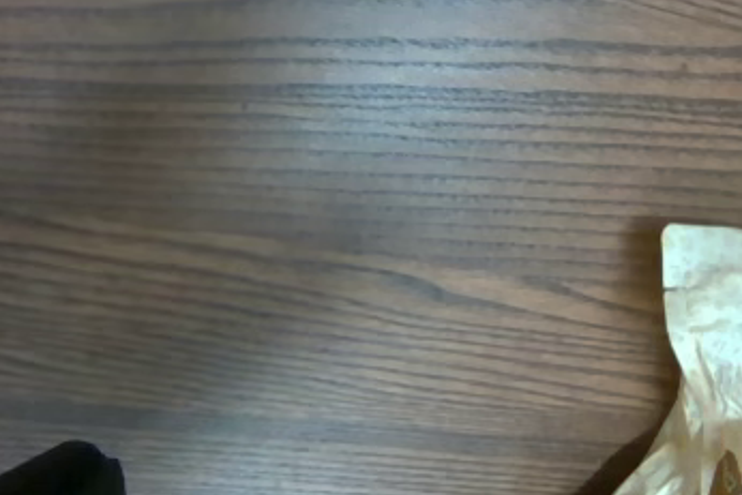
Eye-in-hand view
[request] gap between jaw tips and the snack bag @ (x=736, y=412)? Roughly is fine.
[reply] 22 cm
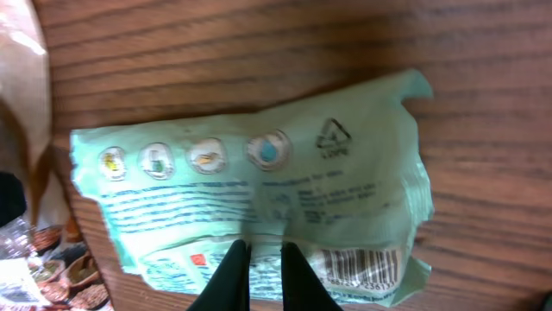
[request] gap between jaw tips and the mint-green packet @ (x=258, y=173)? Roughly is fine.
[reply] 3 cm
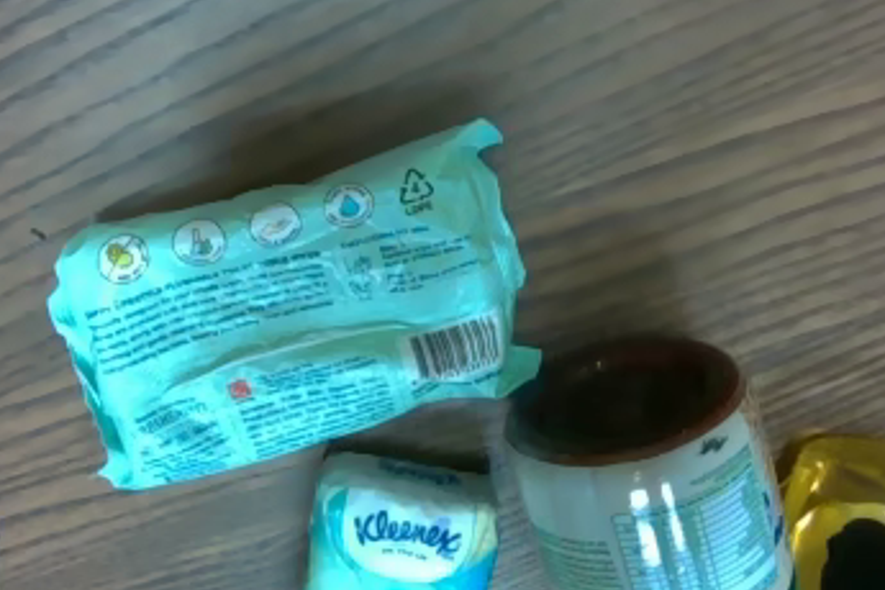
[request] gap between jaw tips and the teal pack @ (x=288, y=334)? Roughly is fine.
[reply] 13 cm
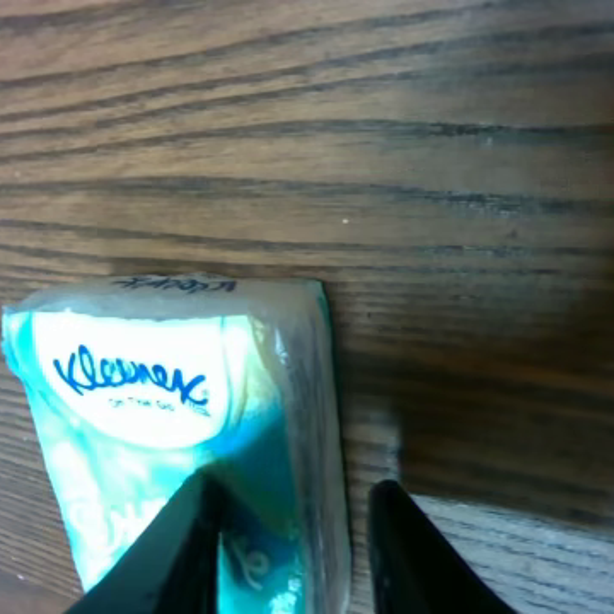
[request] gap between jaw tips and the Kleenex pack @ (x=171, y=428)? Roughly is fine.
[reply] 3 cm
